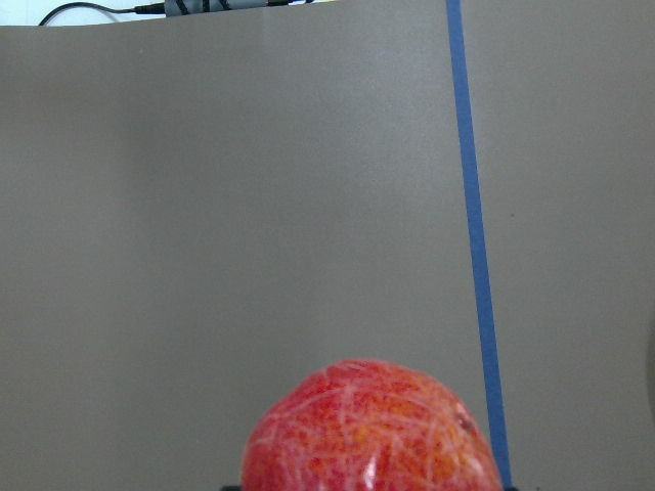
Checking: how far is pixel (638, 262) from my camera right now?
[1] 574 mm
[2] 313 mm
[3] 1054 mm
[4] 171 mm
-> [2]
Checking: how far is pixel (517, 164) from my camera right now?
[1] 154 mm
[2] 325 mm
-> [2]
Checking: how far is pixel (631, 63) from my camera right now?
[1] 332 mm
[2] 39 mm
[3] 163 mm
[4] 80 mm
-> [1]
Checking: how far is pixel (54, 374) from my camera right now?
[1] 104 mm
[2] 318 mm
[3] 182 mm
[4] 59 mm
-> [2]
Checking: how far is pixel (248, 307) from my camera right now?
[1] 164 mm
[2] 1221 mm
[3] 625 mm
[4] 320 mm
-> [4]
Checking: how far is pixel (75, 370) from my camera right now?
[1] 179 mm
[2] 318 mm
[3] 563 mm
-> [2]
